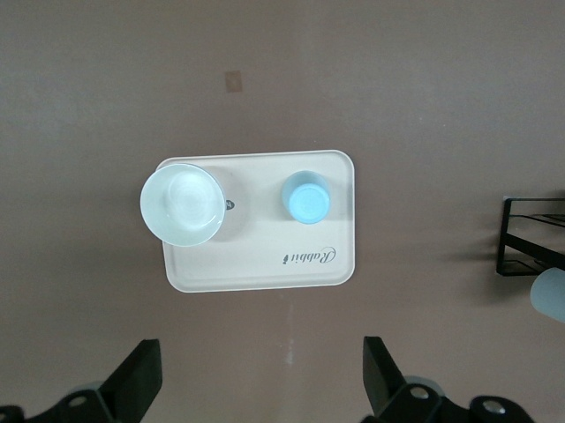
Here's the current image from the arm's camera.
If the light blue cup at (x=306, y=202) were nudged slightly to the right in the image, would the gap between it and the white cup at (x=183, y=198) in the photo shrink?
no
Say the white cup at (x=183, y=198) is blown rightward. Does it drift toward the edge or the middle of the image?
the middle
